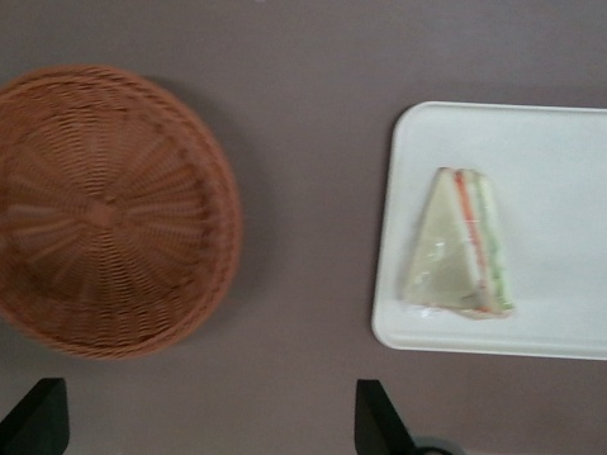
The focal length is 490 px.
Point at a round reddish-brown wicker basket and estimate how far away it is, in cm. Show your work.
Location: (91, 203)
Opposite edges: (93, 66), (93, 356)
Size in pixels = 356 − 66 = 290 px
Physical size ≈ 29.0 cm
Depth = focal length × physical size / size in pixels = 490 × 29.0 / 290 = 49.0 cm
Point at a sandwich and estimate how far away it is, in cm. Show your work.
Location: (455, 274)
Opposite edges: (455, 311), (486, 179)
Size in pixels = √((486 − 455)² + (311 − 179)²) = 136 px
Physical size ≈ 13.6 cm
Depth = focal length × physical size / size in pixels = 490 × 13.6 / 136 = 49.0 cm
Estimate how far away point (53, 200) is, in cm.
51.2
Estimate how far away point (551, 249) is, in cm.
50.6
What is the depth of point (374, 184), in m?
0.50
